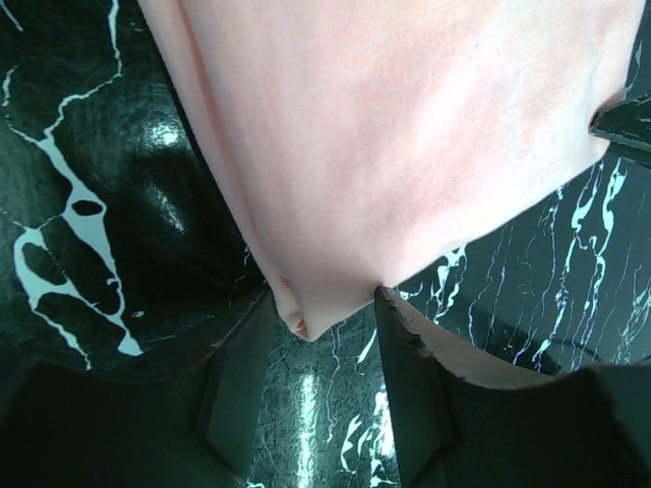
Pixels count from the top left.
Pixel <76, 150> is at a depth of 10.7 cm.
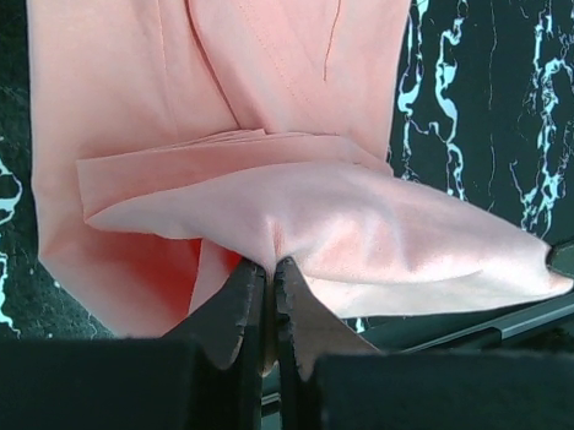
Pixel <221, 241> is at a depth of 14.2 cm.
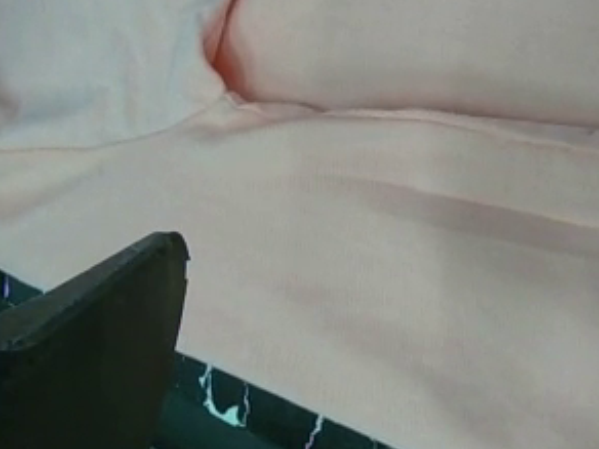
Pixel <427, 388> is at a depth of 24.1 cm.
